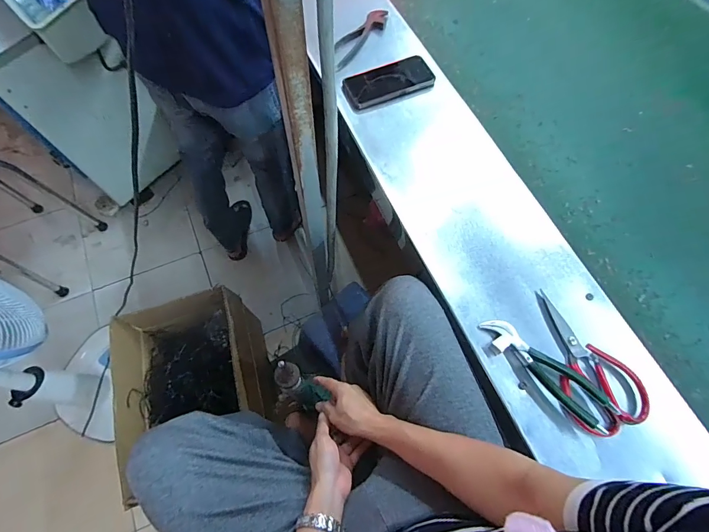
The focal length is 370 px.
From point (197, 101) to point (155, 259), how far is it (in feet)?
2.837

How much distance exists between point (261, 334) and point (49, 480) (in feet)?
2.544

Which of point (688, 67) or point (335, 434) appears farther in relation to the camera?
point (688, 67)

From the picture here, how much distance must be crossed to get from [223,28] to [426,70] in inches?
14.93

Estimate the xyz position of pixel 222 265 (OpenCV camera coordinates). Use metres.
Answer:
(-0.512, -0.003, 1.447)

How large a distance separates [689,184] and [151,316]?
4.167 feet

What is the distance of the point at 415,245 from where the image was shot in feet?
1.988

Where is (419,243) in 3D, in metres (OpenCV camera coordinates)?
(0.105, -0.037, 0.606)

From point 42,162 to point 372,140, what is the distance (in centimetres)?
174.2

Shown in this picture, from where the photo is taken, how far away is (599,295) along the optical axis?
56.7cm

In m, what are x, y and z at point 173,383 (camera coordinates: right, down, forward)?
(-0.476, 0.308, 0.982)

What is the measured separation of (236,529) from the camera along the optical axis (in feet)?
1.508

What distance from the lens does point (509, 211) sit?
2.050 feet

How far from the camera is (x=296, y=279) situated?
1419 mm

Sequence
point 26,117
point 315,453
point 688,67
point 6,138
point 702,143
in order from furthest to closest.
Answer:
point 6,138 → point 26,117 → point 688,67 → point 702,143 → point 315,453

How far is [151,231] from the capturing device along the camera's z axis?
1466 mm

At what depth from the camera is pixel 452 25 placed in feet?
2.827

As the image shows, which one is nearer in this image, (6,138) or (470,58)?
(470,58)

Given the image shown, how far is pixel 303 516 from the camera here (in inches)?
18.13

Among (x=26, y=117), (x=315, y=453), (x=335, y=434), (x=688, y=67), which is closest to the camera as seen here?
(x=315, y=453)

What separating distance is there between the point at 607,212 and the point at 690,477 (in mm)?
412

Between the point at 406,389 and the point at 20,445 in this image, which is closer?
the point at 406,389

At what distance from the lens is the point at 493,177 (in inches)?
25.71
